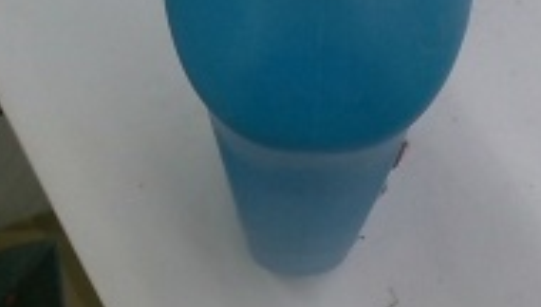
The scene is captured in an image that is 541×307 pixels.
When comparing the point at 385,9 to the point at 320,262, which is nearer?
the point at 385,9

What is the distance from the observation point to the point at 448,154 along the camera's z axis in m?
0.264

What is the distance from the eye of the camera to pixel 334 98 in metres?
0.098

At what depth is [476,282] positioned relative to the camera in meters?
0.248

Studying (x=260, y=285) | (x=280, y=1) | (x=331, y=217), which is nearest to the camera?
(x=280, y=1)

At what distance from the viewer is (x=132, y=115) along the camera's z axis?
0.893 ft

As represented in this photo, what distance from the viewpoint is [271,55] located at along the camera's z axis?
0.097 m

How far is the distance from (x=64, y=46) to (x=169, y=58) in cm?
4.7

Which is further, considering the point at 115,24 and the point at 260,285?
the point at 115,24

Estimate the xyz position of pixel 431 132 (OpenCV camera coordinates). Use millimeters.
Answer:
(70, -9, 268)

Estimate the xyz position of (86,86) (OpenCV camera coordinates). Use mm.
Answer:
(-80, -28, 277)

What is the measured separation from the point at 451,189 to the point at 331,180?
153 mm

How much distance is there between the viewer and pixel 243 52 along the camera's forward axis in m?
0.098

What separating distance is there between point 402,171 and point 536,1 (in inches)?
4.03

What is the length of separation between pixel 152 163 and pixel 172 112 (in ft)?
0.079

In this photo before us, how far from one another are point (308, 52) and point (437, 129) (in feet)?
0.606

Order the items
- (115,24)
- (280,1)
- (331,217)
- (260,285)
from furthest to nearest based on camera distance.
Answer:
(115,24) → (260,285) → (331,217) → (280,1)

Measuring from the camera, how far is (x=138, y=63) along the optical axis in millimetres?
279

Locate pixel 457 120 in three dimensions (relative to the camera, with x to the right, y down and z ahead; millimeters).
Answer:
(81, -14, 269)

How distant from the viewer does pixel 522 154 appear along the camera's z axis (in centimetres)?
26.4

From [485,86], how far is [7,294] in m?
0.238

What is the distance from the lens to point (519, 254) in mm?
251

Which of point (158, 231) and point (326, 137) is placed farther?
point (158, 231)
